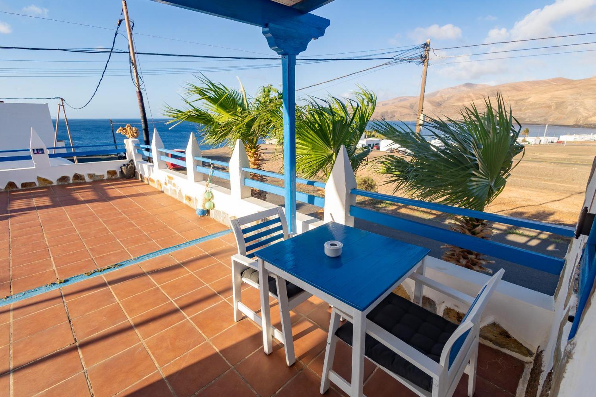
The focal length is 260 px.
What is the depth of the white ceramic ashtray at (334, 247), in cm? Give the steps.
Edge pixels: (323, 249), (342, 249)
Actual size ≈ 12.0 cm
Apparent size = 342 - 323 = 19 px
Distance = focal length * actual size / apparent size = 260 * 12.0 / 19 = 164.2 cm
